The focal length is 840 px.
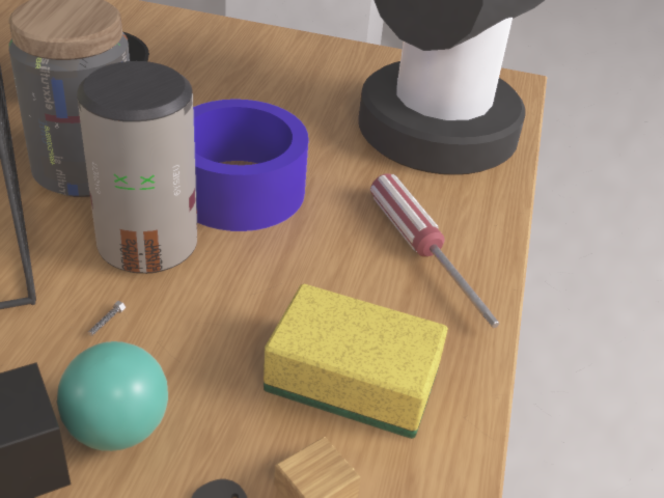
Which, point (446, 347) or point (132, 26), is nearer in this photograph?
point (446, 347)

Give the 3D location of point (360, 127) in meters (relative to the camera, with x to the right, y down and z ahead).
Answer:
(0.024, -0.101, 0.691)

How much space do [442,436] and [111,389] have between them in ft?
0.593

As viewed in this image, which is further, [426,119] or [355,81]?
[355,81]

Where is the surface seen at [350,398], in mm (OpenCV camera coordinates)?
(10, 81, 455)

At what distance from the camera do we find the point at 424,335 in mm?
470

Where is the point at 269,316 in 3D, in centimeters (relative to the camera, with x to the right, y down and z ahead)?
(-3.9, 4.2, 52.3)

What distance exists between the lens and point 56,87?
537 mm

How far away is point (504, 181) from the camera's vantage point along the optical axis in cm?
65.9

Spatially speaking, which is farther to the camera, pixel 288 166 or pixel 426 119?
pixel 426 119

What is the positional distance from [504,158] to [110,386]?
1.265 ft

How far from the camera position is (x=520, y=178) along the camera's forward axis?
66.3 centimetres

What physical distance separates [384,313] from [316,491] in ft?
0.378

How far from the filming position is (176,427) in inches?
17.82

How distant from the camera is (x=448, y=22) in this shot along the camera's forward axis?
58.1 cm

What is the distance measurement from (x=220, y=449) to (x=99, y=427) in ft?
0.226

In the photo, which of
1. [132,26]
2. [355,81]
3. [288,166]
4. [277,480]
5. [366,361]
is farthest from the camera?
[132,26]

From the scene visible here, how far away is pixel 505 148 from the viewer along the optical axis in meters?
0.661

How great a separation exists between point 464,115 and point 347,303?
23.7 centimetres

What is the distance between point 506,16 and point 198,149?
245mm

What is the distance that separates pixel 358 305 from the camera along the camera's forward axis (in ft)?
1.588

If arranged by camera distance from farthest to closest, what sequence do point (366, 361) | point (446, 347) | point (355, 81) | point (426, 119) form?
point (355, 81), point (426, 119), point (446, 347), point (366, 361)

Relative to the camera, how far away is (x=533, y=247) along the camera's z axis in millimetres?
1980
